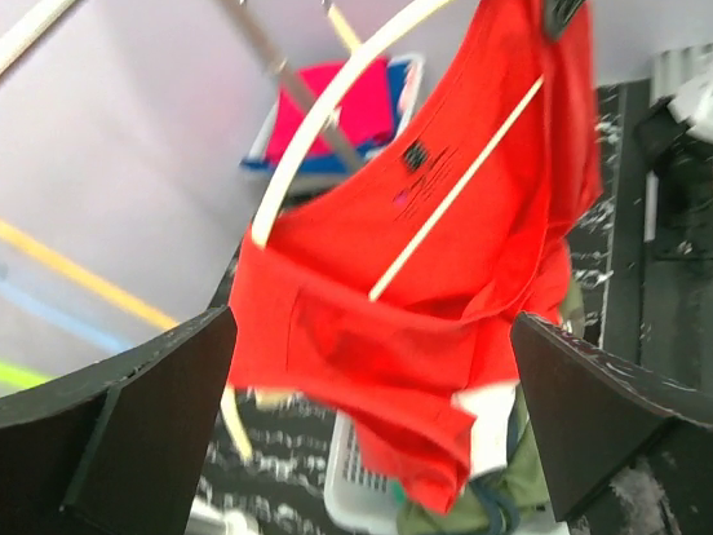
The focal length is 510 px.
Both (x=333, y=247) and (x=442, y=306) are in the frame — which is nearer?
(x=333, y=247)

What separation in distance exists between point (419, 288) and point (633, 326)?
0.37 meters

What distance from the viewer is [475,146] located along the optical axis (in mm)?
347

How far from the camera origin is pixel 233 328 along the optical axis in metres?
0.15

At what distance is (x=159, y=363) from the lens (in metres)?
0.10

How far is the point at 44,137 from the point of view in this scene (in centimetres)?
73.0

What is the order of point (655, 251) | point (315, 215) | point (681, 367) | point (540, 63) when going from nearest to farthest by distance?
point (315, 215)
point (540, 63)
point (681, 367)
point (655, 251)

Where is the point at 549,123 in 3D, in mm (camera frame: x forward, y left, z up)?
(379, -149, 111)

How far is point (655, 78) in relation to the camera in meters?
0.78

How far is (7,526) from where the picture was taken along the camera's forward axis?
0.06 m

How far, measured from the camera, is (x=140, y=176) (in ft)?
2.82

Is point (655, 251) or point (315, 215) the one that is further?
point (655, 251)

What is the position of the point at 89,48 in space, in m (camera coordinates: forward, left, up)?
(0.778, 0.409, 0.336)

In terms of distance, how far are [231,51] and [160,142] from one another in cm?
27.1

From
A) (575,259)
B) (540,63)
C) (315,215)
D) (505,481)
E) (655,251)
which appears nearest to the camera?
(315,215)

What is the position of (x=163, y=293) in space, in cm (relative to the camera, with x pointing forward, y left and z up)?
(90.7, 34.2, -4.7)

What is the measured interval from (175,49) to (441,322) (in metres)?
0.79

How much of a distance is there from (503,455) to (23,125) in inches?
29.20

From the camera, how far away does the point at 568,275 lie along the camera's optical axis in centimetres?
49.0

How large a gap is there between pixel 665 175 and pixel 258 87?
820mm

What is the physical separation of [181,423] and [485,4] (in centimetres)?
30.4

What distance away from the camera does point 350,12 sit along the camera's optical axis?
938 millimetres
